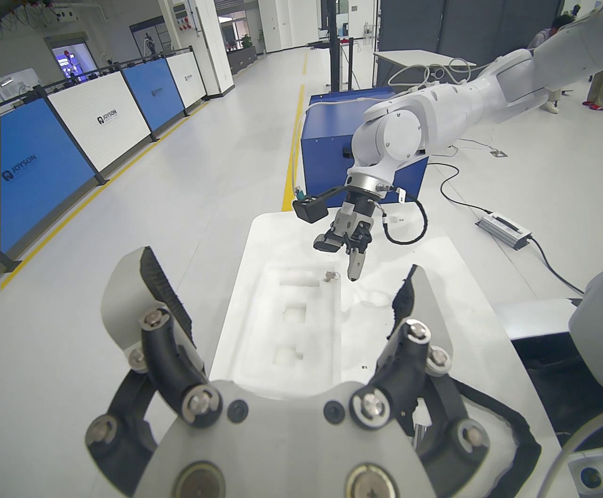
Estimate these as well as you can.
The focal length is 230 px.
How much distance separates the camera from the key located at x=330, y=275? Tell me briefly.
Close to 0.55 m.
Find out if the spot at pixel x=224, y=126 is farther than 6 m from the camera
No
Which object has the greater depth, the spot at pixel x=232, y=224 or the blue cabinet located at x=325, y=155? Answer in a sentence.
The farther one is the spot at pixel x=232, y=224.
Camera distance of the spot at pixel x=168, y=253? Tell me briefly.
Close to 1.68 m.
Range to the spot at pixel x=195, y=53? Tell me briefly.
Depth: 4.82 m.
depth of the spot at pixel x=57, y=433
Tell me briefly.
About 0.88 m from the camera.
